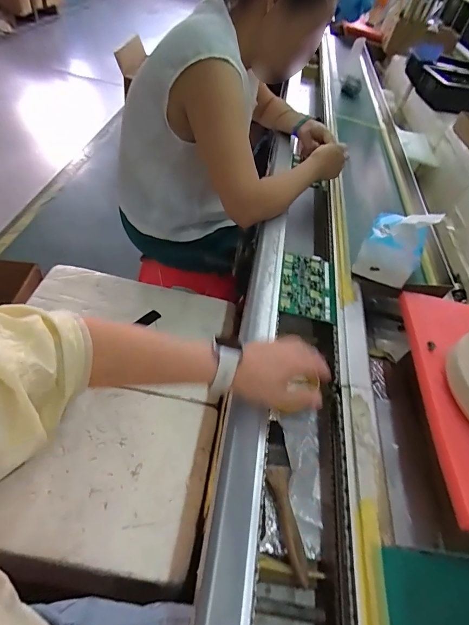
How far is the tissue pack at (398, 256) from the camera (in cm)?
67.4
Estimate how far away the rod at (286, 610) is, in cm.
41.0
